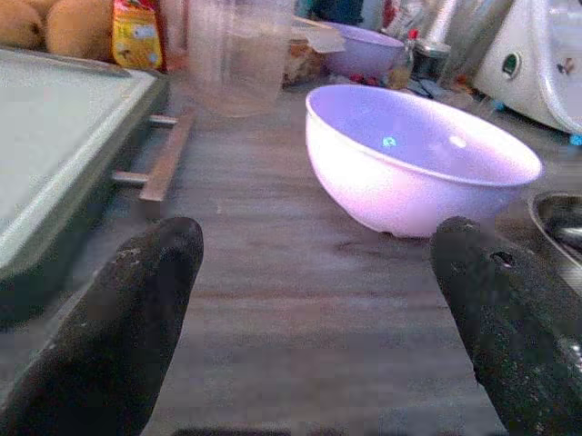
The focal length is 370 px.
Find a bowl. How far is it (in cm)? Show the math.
Pixel: (403, 183)
Edges: (307, 139), (515, 196)
Size in pixels = sqrt((515 - 307)^2 + (196 - 139)^2) = 216 px
Real size: about 10.9 cm
Depth = focal length * real size / size in pixels = 370 * 10.9 / 216 = 18.7 cm
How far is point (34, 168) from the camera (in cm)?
17.5
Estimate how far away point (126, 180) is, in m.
0.198
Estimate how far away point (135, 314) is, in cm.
6.2
